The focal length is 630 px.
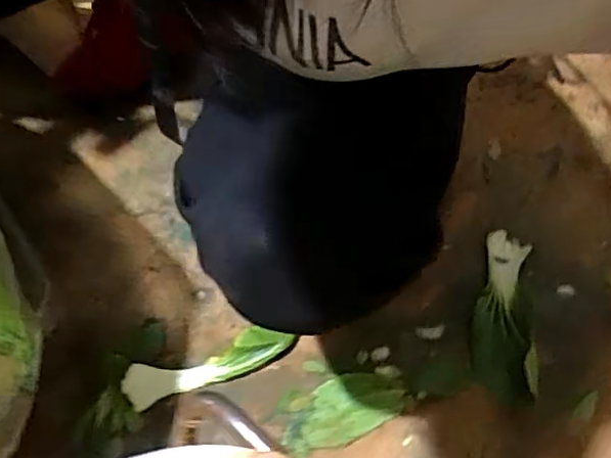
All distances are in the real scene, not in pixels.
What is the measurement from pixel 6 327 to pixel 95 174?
342mm

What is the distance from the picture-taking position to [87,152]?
0.73 meters

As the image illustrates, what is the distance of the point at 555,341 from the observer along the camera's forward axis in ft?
1.89

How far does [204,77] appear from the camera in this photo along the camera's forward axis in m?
0.67

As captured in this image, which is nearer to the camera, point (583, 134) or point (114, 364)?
point (114, 364)

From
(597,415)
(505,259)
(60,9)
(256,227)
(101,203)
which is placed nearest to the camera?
(256,227)

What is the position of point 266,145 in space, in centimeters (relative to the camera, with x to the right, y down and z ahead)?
(-1.9, -4.1, 31.2)

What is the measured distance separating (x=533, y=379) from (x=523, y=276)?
106 mm

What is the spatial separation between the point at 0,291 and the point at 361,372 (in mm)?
305

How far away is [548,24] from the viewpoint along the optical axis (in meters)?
0.22

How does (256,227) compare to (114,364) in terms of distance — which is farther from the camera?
(114,364)

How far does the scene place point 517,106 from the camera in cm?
73.4

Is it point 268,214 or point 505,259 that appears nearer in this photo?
point 268,214

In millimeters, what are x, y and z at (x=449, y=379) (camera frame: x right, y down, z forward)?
(131, 137, 568)

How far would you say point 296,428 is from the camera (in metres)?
0.55

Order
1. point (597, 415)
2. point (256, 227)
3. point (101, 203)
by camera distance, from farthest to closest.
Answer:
point (101, 203), point (597, 415), point (256, 227)

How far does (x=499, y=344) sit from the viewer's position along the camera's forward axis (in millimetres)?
577

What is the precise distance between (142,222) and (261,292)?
0.41m

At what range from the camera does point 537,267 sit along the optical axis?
612 mm

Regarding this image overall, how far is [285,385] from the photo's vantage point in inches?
22.31

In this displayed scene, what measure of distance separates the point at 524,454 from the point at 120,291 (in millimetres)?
400

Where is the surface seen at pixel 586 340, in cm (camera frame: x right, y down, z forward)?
(26.1, 10.4, 57.5)

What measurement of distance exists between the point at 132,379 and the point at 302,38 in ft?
1.22
